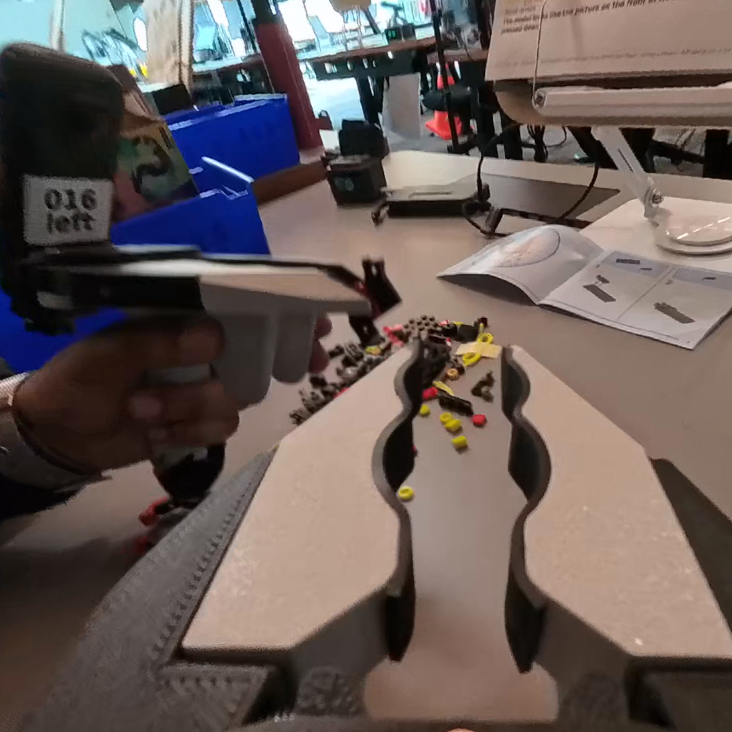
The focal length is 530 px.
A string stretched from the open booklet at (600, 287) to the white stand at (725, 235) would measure twelve centimetres.
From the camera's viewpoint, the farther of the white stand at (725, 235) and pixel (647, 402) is the white stand at (725, 235).
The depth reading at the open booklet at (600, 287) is forty-two centimetres.
